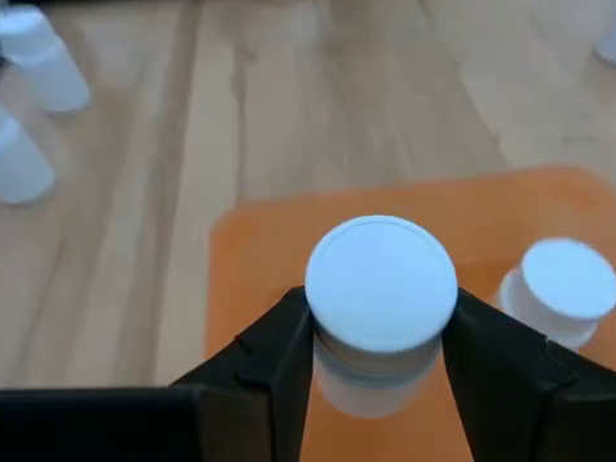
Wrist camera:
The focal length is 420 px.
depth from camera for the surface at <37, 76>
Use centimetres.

The depth is 33.1 cm.

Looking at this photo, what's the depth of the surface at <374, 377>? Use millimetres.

Around 100 mm.

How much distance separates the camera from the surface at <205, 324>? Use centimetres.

Approximately 23.5 cm.

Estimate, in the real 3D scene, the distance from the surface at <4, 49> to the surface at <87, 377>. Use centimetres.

I'd say 25.7 cm.

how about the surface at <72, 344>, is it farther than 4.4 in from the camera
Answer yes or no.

yes

